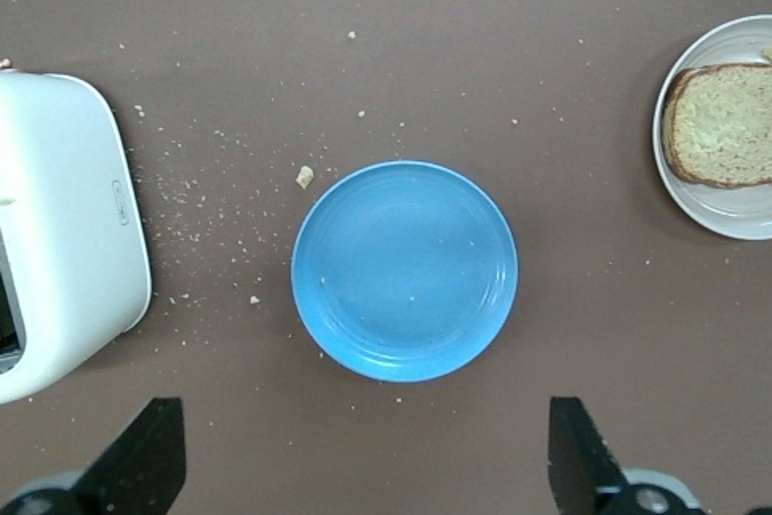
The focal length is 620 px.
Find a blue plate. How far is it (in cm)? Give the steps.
Position in the image: (405, 256)
Edge pixels: (291, 271), (517, 271)
Size in pixels = 517 - 291 = 226 px
Actual size: about 19.7 cm
Depth = focal length * actual size / size in pixels = 620 * 19.7 / 226 = 54.0 cm
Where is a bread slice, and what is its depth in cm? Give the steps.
Position in the image: (742, 122)
Edge pixels: (743, 64), (743, 186)
Size in pixels = 186 - 64 = 122 px
Actual size: about 10.7 cm
Depth = focal length * actual size / size in pixels = 620 * 10.7 / 122 = 54.4 cm
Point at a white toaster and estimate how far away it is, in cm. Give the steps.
Position in the image: (10, 160)
Edge pixels: (14, 72), (28, 395)
Size in pixels = sqrt((28 - 14)^2 + (395 - 72)^2) = 323 px
Actual size: about 21.8 cm
Depth = focal length * actual size / size in pixels = 620 * 21.8 / 323 = 41.8 cm
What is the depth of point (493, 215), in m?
0.541
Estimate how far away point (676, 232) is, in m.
0.571
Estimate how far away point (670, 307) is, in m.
0.578
